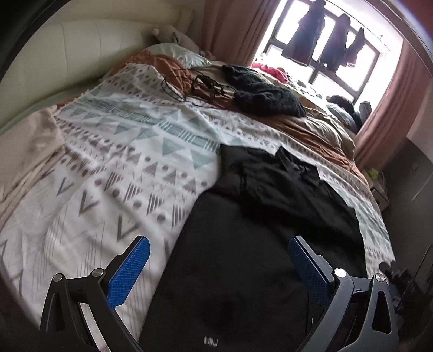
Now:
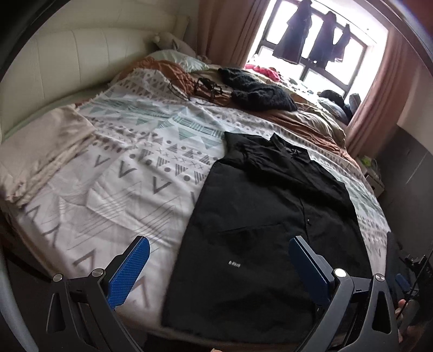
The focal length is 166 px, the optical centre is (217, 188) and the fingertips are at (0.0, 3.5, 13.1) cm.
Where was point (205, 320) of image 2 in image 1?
out of view
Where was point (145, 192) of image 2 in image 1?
[107, 239]
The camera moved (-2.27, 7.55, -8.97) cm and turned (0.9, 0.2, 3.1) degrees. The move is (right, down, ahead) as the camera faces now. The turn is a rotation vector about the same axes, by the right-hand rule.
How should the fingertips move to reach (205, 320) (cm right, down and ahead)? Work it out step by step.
In image 1: out of view, so can't triangulate
Depth ≈ 13.8 cm
Right of the camera ≈ -1.3 cm
Down from the camera ≈ 14.5 cm
Offset = (right, down, depth) - fingertips = (-1.3, 14.5, 13.8) - (0.0, 3.5, 13.1) = (-1.3, 11.0, 0.7) cm
Between the fingers? no
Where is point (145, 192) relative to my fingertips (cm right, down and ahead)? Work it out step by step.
In image 1: (107, 239)
Lens distortion: too large to triangulate
Depth ≈ 27.8 cm
Right of the camera ≈ -12.9 cm
Down from the camera ≈ 0.8 cm
Offset = (right, down, depth) - fingertips = (-12.9, 0.8, 27.8) - (0.0, 3.5, 13.1) = (-12.9, -2.7, 14.7) cm
Between the fingers? no
